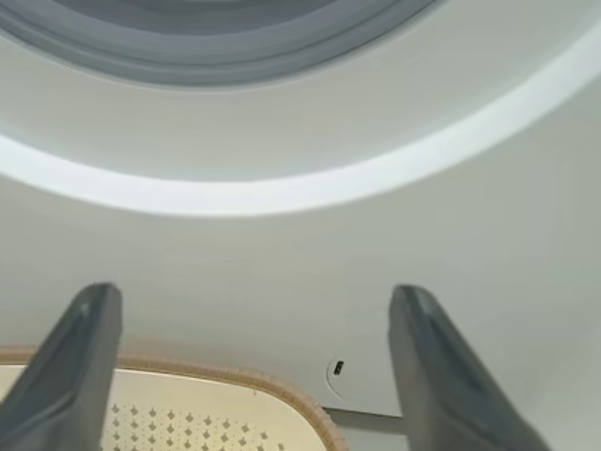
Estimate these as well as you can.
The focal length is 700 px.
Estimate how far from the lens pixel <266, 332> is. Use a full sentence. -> Pixel <266, 332> appears at a camera distance of 18.9 inches.
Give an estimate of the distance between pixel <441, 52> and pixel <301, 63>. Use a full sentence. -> The real-world distance between pixel <441, 52> and pixel <301, 63> is approximately 2.7 inches.
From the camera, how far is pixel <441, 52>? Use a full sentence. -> The scene depth at pixel <441, 52> is 13.4 inches.
